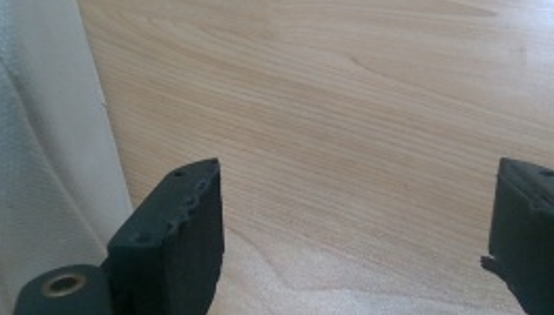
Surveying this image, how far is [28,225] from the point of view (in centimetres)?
9.8

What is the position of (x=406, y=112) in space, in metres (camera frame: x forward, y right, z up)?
(0.184, 0.053, 0.019)

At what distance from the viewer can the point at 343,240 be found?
153 mm

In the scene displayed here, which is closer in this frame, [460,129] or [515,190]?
[515,190]

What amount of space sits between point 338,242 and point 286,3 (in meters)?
0.146

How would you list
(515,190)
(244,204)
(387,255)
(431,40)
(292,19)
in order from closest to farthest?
1. (515,190)
2. (387,255)
3. (244,204)
4. (431,40)
5. (292,19)

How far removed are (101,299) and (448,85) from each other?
0.166 meters

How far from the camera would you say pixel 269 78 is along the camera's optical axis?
210mm

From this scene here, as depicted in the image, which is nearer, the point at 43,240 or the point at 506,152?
the point at 43,240

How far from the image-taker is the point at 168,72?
0.224 meters

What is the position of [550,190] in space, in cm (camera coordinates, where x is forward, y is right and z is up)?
(8.0, 5.1, -0.6)

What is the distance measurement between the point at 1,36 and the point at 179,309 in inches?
2.34

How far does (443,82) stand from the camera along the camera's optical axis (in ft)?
0.626

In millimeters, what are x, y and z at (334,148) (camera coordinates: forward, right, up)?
(178, 23, 4)

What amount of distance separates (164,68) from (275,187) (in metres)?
0.095

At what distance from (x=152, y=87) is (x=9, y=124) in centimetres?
13.2

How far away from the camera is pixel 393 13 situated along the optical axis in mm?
225

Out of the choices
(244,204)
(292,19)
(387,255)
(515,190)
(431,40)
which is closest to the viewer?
(515,190)

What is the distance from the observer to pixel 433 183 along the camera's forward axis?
0.160 meters

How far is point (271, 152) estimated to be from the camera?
18.2cm

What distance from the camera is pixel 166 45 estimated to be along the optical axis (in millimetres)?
239

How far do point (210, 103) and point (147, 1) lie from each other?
100mm

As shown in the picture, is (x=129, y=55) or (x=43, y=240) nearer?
(x=43, y=240)
